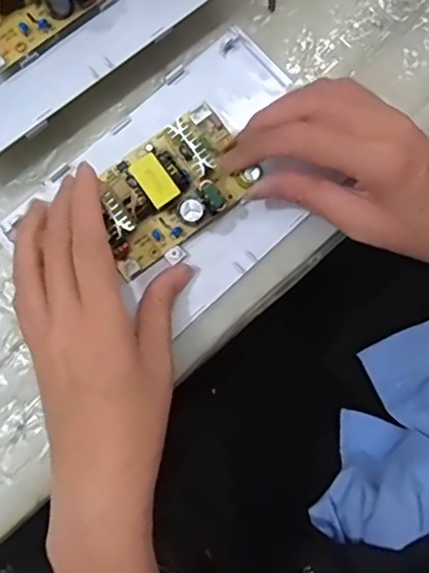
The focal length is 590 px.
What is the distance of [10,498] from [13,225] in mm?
152

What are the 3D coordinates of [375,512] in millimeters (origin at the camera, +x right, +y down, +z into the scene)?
(112, 154, 459)

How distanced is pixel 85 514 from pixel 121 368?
0.06 m

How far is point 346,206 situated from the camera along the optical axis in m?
0.32

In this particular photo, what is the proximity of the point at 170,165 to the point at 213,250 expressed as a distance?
0.189 ft

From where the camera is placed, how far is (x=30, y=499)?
34.5 cm

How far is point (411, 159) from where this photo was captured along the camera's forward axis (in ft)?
0.96

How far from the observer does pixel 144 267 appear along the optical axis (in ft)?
1.12

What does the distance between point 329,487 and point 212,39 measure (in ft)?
1.16

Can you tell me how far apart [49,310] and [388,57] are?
0.26 meters

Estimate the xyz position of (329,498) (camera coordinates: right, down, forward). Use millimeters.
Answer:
(87, 158, 498)

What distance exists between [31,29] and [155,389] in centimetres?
20.1

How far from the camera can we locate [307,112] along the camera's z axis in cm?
30.5

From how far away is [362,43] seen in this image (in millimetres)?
364

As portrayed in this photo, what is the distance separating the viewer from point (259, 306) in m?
0.36

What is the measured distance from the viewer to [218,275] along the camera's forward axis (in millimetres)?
352

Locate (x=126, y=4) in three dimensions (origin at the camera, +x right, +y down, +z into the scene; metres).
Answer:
(-0.051, -0.163, 0.313)

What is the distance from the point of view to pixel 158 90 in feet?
1.16
